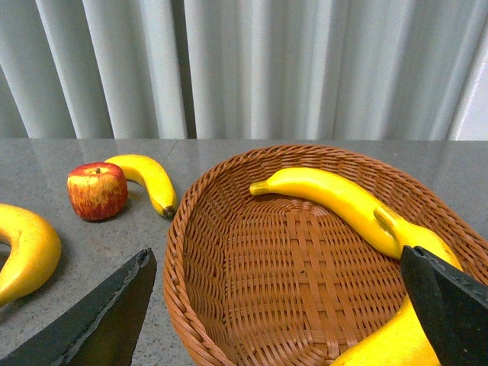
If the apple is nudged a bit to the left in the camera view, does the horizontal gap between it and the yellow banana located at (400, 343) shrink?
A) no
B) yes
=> A) no
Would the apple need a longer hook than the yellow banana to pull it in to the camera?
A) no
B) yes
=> B) yes
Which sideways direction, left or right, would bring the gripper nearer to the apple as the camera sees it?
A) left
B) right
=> A) left
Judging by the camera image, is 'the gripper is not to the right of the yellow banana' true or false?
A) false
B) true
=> B) true
